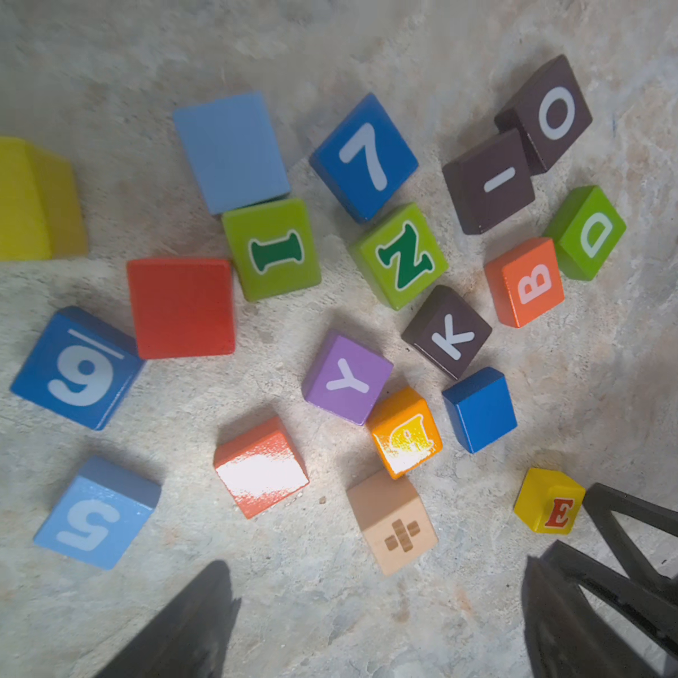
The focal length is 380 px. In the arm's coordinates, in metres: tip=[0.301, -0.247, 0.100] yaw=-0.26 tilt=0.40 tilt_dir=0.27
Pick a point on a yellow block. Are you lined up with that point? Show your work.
Yellow block: at (551, 495)
Spot straight below the gripper: (314, 424)
Offset right in the picture ≈ 0.128 m
Offset up in the picture ≈ -0.054 m
Picture right, in the arm's axes = (cos(yaw), sin(yaw)) = (cos(-0.26), sin(-0.26)) = (0.966, -0.257)
Picture up, in the arm's axes = (-sin(yaw), cos(yaw)) = (0.257, 0.966)
Move = offset right · picture right + offset up · picture up = 0.128 · (0.966, -0.257) + (-0.054) · (0.257, 0.966) = (0.110, -0.085) m
New position = tip + move = (0.301, -0.247) + (0.110, -0.085) = (0.411, -0.332) m
Distance to move = √(0.110² + (-0.085)²) = 0.139 m
Lined up (within 0.02 m)? 0.139 ≥ 0.02, so no
